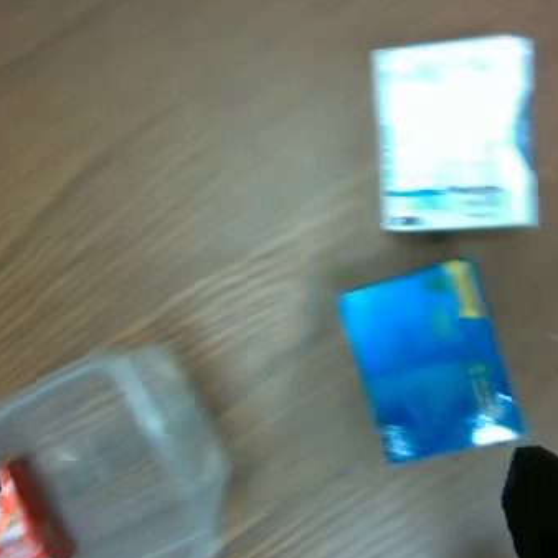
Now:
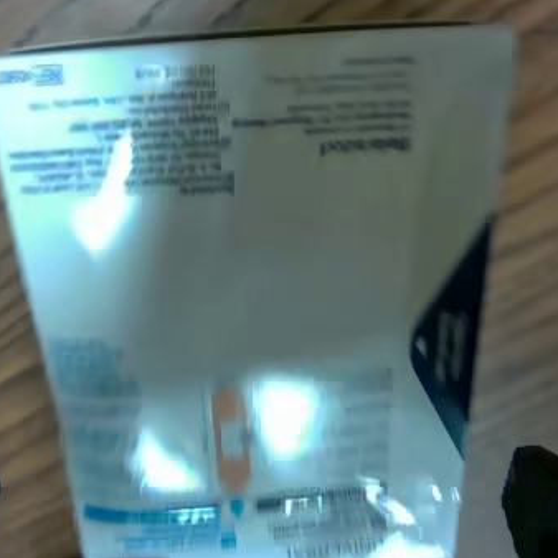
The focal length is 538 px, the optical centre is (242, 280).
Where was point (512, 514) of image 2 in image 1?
on the gripper
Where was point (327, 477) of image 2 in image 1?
[477, 182]
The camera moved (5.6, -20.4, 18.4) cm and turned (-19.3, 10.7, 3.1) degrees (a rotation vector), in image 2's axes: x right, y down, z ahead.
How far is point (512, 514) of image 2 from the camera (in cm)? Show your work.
In image 1: it moves with the camera, so can't triangulate
Depth by eye ≈ 9.3 cm
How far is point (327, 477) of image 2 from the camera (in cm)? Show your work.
In image 1: (477, 182)
Lens distortion: small
Corrected for the turn = (477, 182) rotated by (19.3, -10.7, -3.1) degrees = (375, -24)
Disparity in y = -24 − 477 = -501 px
Pixels from centre = -24 − 280 = -304 px
Depth = (focal length × move down − pixels from centre × move ahead) / disparity = (538 × (-20.4) − (-304) × 18.4) / (-501) = (-10975.2 − (-5593.6)) / (-501) = -5381.6 / (-501) = 10.7 cm
